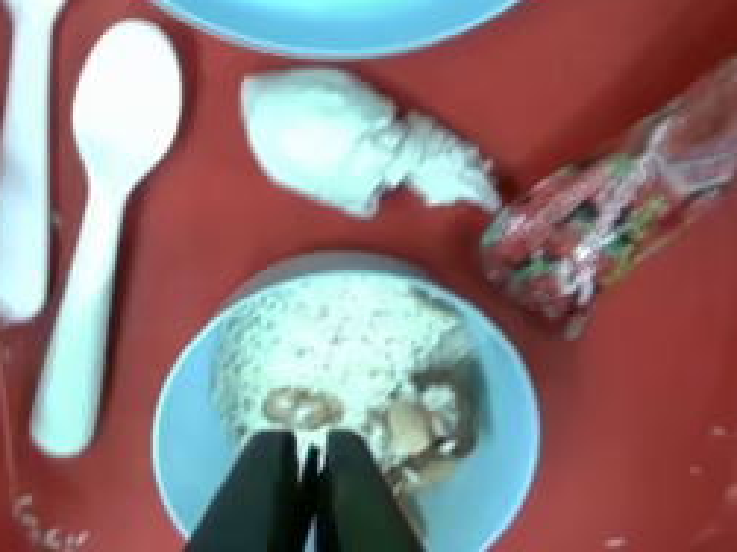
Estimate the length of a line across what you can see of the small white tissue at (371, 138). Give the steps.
Real size: about 3.8 cm
Opposite edges: (342, 211), (388, 99)
Apparent size = sqrt((388 - 342)^2 + (211 - 99)^2) = 121 px
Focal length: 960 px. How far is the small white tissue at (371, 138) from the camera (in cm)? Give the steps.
Distance from the camera = focal length * real size / apparent size = 960 * 3.8 / 121 = 30.1 cm
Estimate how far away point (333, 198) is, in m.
0.296
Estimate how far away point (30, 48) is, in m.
0.297
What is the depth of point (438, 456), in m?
0.321
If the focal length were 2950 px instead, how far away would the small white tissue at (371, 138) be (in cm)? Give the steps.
Distance from the camera = focal length * real size / apparent size = 2950 * 3.8 / 121 = 92.6 cm
